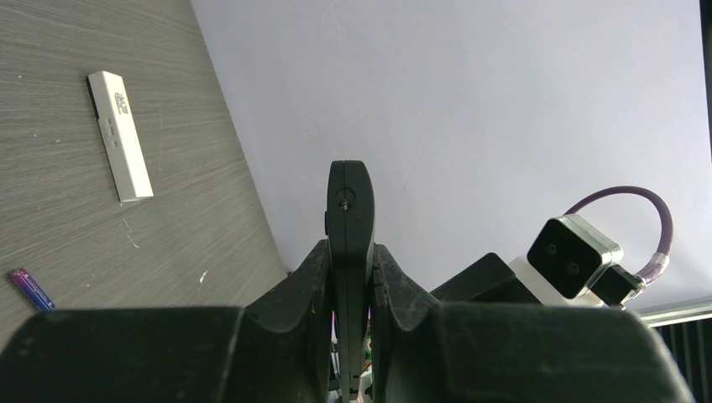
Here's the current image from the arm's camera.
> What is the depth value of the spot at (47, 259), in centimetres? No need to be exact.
33
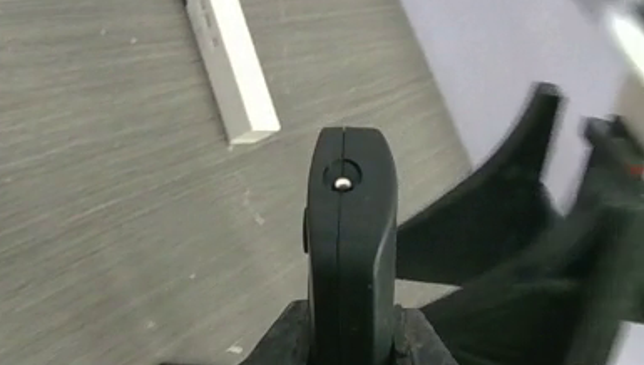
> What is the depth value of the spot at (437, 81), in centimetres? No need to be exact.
82
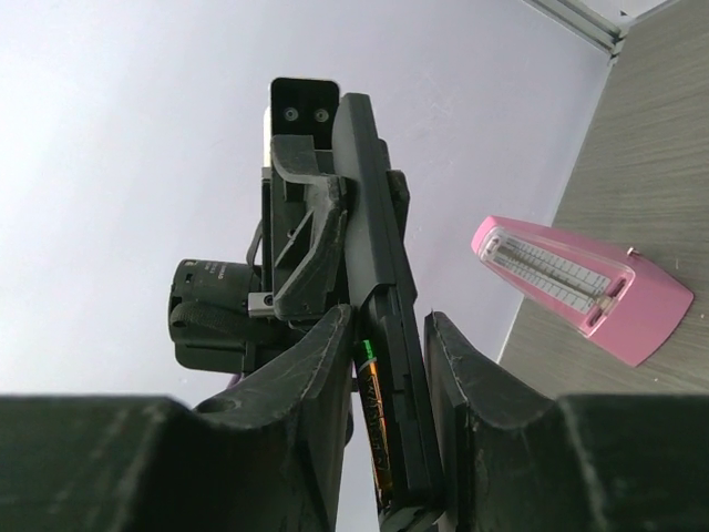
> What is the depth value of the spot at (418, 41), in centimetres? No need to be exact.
72
